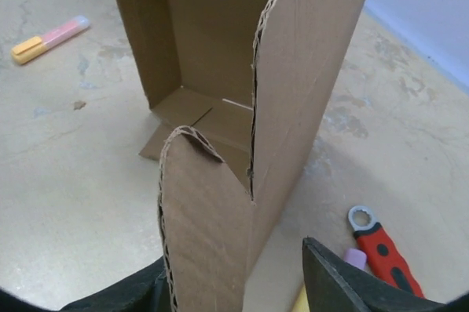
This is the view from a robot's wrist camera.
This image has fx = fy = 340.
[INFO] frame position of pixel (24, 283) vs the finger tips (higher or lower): lower
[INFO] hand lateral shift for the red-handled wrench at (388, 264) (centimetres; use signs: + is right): 14.1
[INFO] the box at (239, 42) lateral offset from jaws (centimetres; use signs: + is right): -1.3
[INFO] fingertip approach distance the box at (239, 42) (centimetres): 27.4
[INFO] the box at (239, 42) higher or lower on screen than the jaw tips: higher
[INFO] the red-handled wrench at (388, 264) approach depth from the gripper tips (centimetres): 9.0
